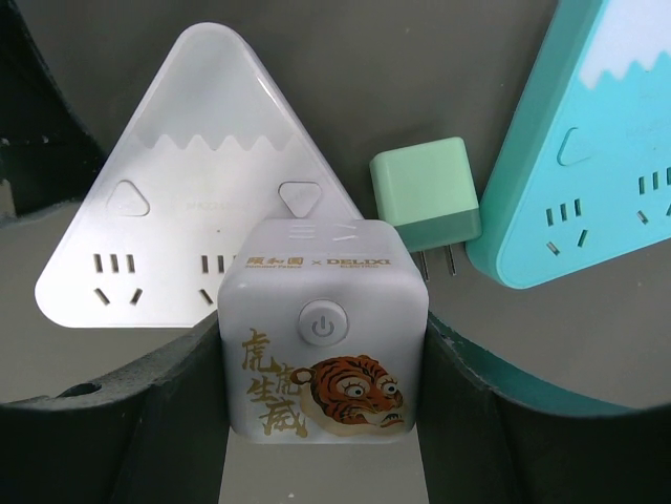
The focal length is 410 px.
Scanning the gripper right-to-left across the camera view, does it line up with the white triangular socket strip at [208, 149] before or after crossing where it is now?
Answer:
after
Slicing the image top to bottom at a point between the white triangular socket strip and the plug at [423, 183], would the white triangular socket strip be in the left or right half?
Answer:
left
